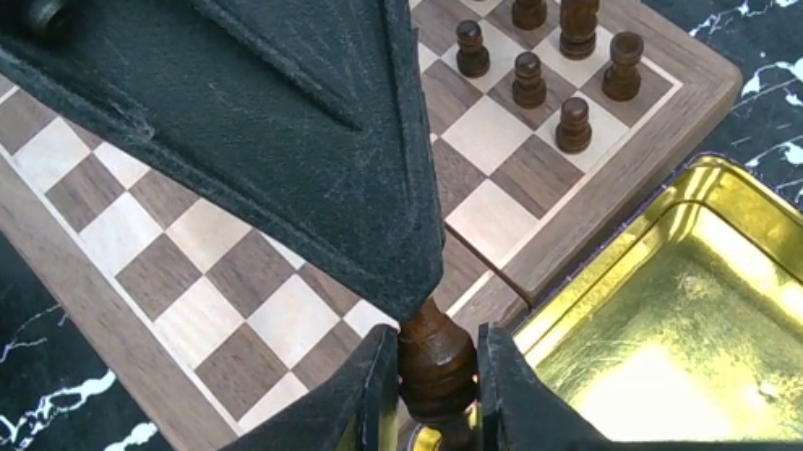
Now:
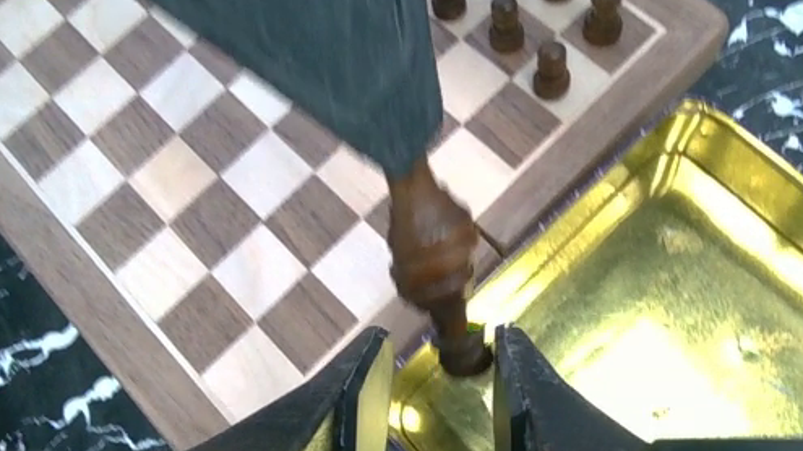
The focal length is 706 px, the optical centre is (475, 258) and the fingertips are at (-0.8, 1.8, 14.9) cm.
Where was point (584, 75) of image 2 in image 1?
[605, 128]
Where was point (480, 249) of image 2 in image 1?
[507, 296]
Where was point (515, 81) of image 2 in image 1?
[538, 135]
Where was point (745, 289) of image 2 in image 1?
[764, 334]
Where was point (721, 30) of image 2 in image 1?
[734, 83]
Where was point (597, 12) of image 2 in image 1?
[617, 68]
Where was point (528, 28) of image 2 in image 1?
[550, 83]
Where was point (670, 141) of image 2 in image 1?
[689, 191]
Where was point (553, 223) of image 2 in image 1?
[579, 273]
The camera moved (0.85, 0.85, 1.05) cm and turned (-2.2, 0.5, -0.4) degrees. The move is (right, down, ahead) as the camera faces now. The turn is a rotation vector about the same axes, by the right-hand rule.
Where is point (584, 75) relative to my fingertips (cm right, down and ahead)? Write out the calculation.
Same point in image 1: (605, 128)
Lens distortion: small
Without the rotation = (605, 128) rotated by (2.2, -0.5, 0.4) degrees = (601, 101)
Shift in y = 101 − 75 = 26 px
Pixels from centre = 101 − 258 = -157 px
Depth = (focal length × move down − pixels from centre × move ahead) / shift = (706 × 0.85 − (-157) × 1.05) / 26 = (600.1 − (-164.85)) / 26 = 764.95 / 26 = 29.4 cm
Right of the camera = (x − centre x) × depth / focal length = (584 − 475) × 29.4 / 706 = 4.5 cm
Down from the camera = (y − centre y) × depth / focal length = (75 − 258) × 29.4 / 706 = -7.6 cm
Offset = (right, down, depth) − fingertips = (4.5, -7.6, 29.4) − (-0.8, 1.8, 14.9) = (5.3, -9.4, 14.5) cm
Would closing now pinch that exact spot? no
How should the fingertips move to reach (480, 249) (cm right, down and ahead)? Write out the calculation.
Same point in image 1: (507, 296)
Lens distortion: small
Without the rotation = (507, 296) rotated by (2.2, -0.5, 0.4) degrees = (501, 269)
Shift in x = 501 − 480 = 21 px
Pixels from centre = 501 − 475 = 26 px
Depth = (focal length × move right − pixels from centre × move ahead) / shift = (706 × 0.85 − 26 × 1.05) / 21 = (600.1 − 27.3) / 21 = 572.8 / 21 = 27.3 cm
Right of the camera = (x − centre x) × depth / focal length = (480 − 475) × 27.3 / 706 = 0.2 cm
Down from the camera = (y − centre y) × depth / focal length = (249 − 258) × 27.3 / 706 = -0.3 cm
Offset = (right, down, depth) − fingertips = (0.2, -0.3, 27.3) − (-0.8, 1.8, 14.9) = (1.0, -2.1, 12.4) cm
Would closing now pinch that exact spot? no
